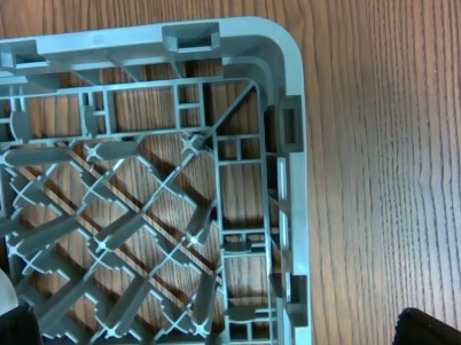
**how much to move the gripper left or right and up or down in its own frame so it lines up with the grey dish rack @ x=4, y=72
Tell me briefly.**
Move the gripper 0.132 m left and 0.043 m up.

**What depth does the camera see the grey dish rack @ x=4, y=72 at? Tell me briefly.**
Close to 0.228 m.

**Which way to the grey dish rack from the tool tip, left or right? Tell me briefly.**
Pretty sure it's left.

